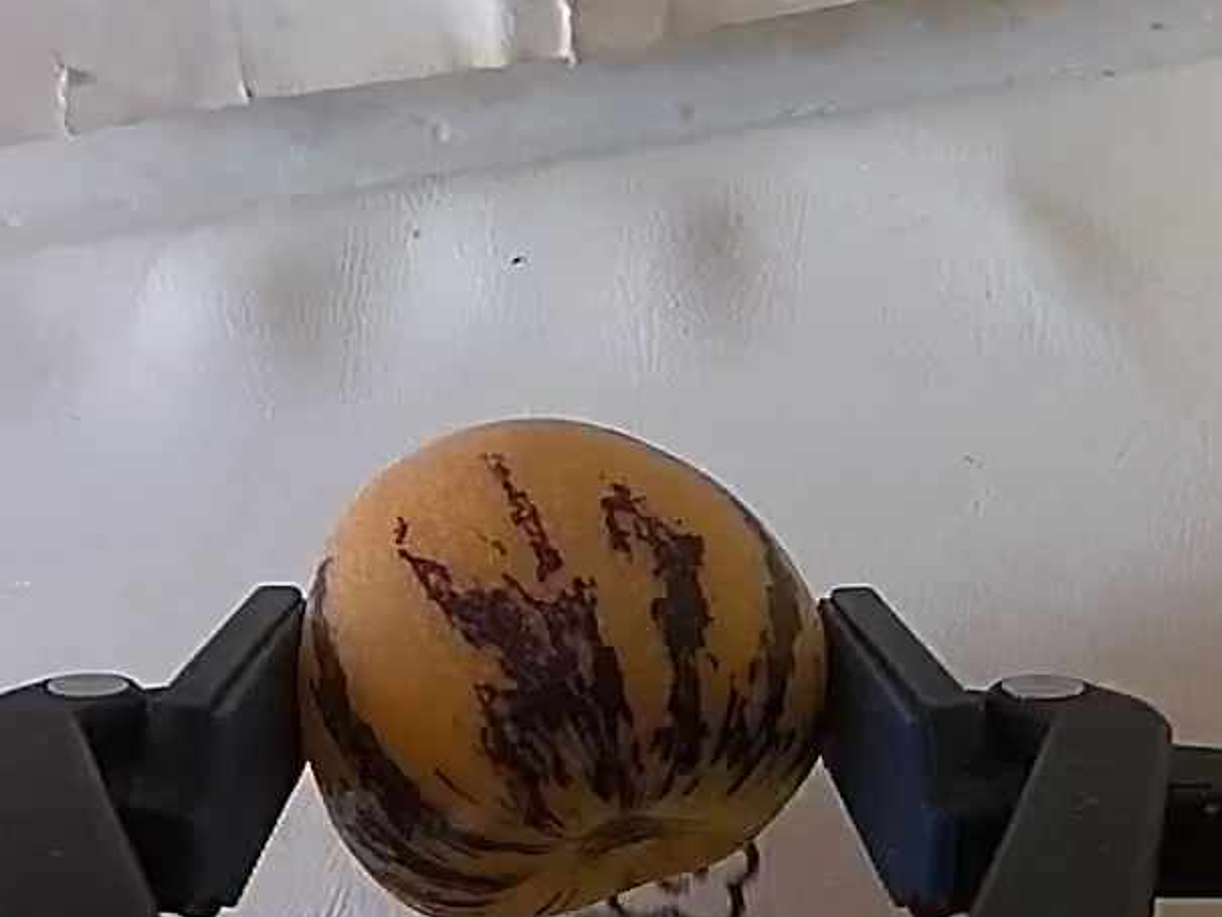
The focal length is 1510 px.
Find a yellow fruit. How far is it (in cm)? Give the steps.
Position in the image: (566, 669)
Edges: (308, 741), (798, 578)
Span in pixels = sqrt((798 - 308)**2 + (741 - 578)**2) = 516 px
True span ~ 4.4 cm
Distance = focal length * true span / span in pixels = 1510 * 4.4 / 516 = 12.9 cm
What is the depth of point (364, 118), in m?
0.30
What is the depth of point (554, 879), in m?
0.12
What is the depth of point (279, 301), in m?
0.30
